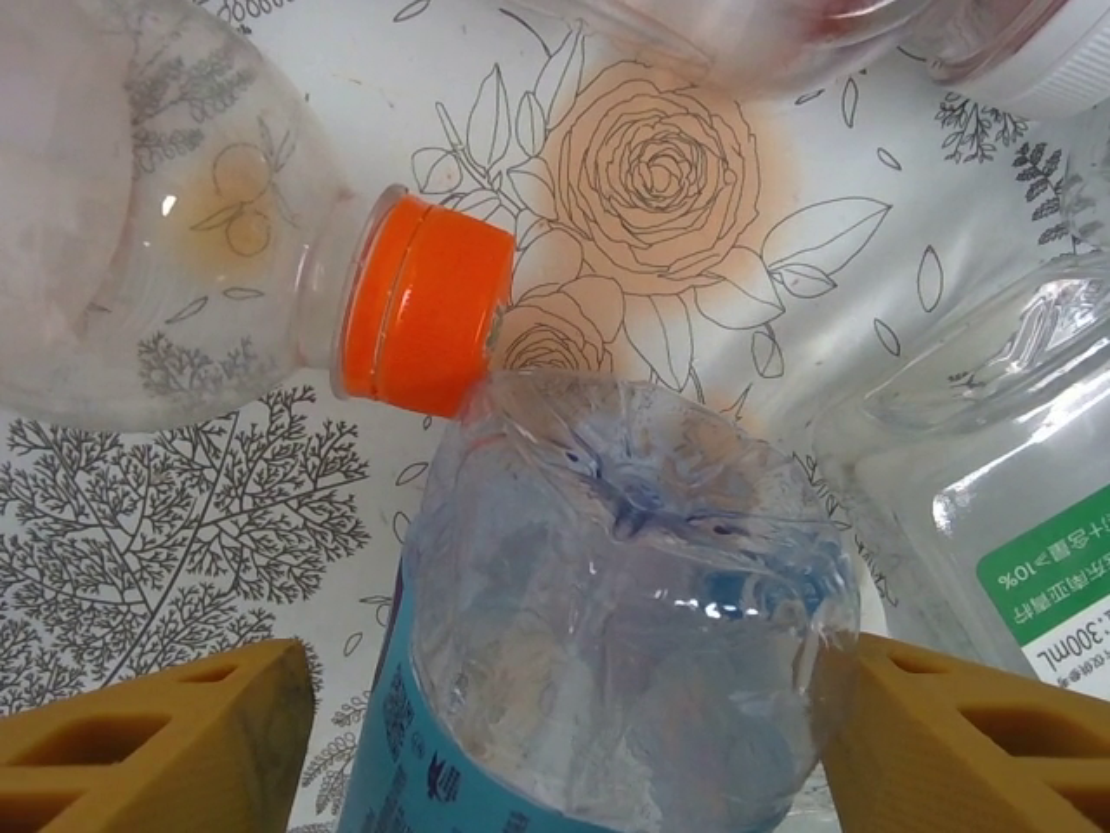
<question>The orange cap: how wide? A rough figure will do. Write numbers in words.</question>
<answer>Two centimetres</answer>
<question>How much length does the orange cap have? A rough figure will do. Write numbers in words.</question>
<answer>Three centimetres</answer>
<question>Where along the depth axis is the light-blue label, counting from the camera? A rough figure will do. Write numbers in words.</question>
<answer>Seven centimetres</answer>
